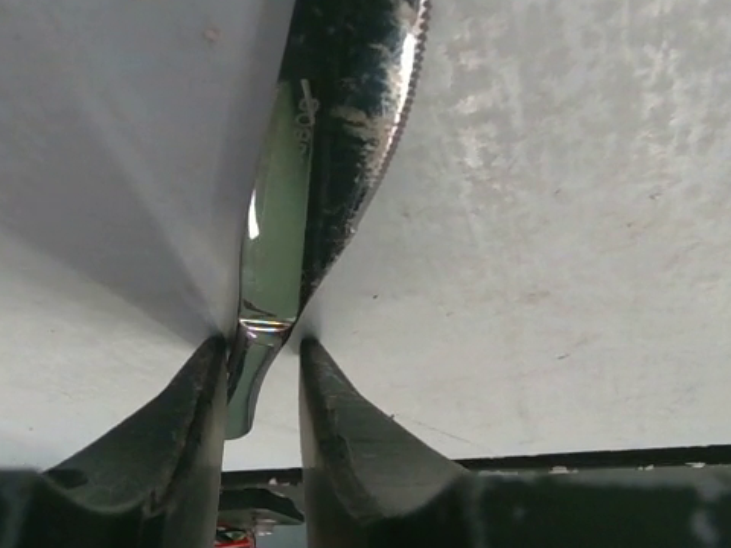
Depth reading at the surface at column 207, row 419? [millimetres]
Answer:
about 94mm
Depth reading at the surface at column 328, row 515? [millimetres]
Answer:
about 75mm
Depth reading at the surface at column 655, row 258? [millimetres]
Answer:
about 115mm
